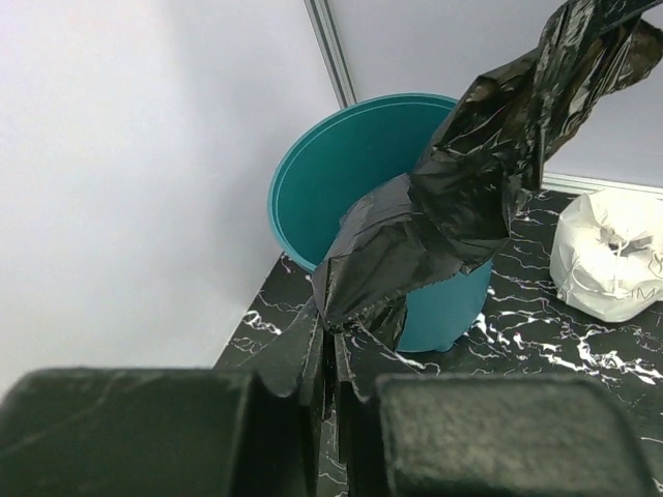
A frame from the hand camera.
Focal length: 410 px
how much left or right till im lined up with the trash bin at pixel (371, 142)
Right 4.8cm
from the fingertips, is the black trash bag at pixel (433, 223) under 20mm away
No
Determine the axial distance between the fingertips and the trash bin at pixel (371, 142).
About 35.4cm
